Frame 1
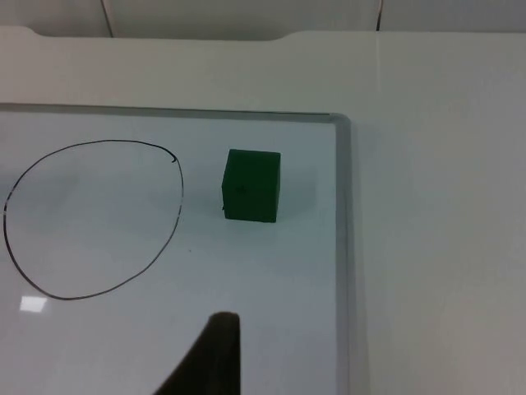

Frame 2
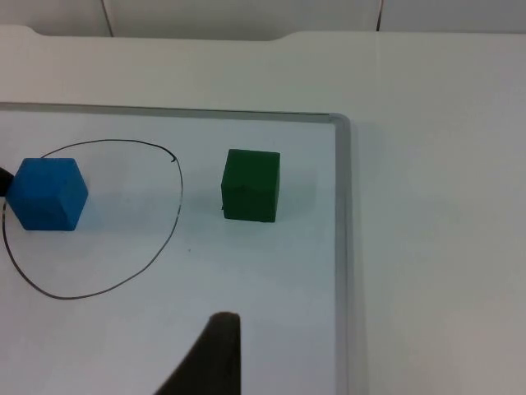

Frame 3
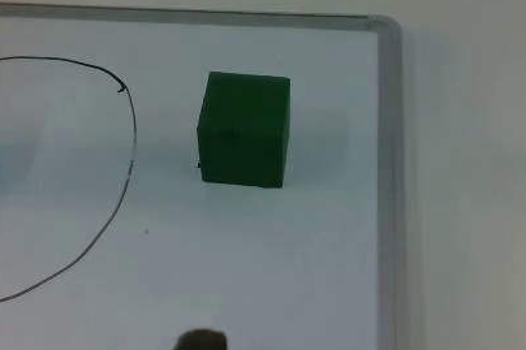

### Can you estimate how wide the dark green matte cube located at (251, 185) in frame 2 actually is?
Roughly 0.052 metres

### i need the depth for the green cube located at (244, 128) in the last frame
Roughly 0.449 metres

